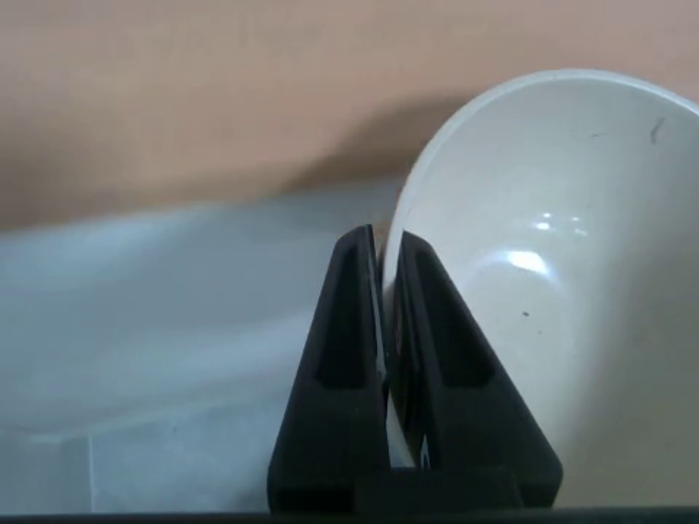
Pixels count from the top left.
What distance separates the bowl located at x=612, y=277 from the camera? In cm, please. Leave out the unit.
17.3
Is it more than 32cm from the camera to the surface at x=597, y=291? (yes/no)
no
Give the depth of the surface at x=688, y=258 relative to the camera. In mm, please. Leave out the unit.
162
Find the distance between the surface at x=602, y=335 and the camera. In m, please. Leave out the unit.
0.171
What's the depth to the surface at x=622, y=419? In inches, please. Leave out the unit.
6.2
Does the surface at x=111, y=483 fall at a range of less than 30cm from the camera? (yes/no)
no
